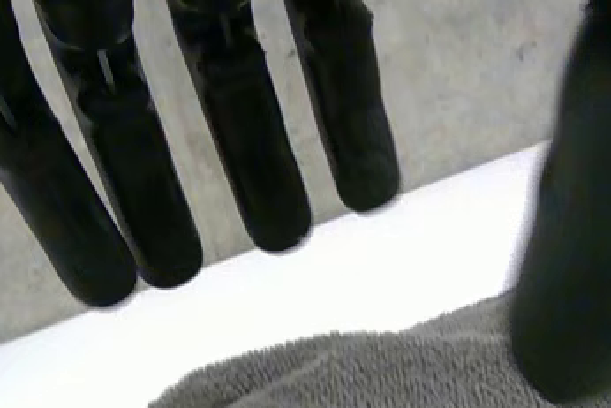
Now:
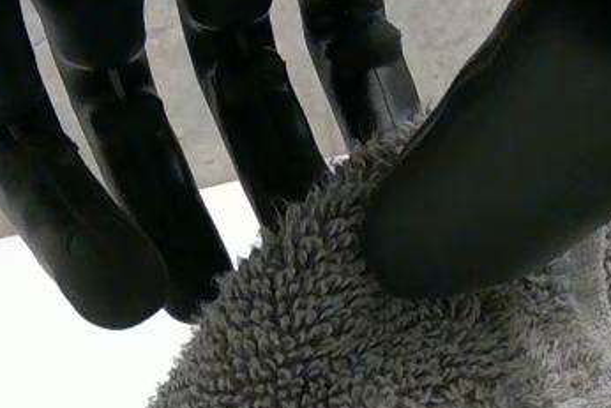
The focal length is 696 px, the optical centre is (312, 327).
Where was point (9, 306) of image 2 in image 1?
out of view
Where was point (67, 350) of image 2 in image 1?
out of view
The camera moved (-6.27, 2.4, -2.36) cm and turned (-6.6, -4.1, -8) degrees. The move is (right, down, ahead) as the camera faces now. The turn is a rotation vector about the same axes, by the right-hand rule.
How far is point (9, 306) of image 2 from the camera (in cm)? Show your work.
Match in image 1: out of view, so can't triangulate
Depth ~ 46.4 cm
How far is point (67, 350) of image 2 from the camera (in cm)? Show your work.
Match in image 1: out of view, so can't triangulate
Depth ~ 38.7 cm
